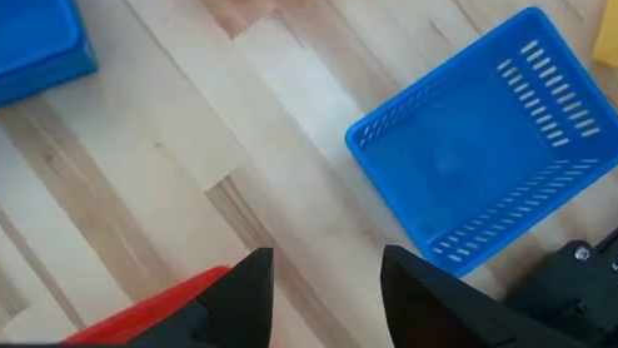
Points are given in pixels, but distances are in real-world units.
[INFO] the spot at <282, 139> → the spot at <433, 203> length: 12.4 cm
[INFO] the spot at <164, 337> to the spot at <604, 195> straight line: 36.3 cm
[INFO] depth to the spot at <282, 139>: 31.0 cm
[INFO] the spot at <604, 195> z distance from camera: 32.2 cm
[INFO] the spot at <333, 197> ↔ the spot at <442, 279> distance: 22.7 cm
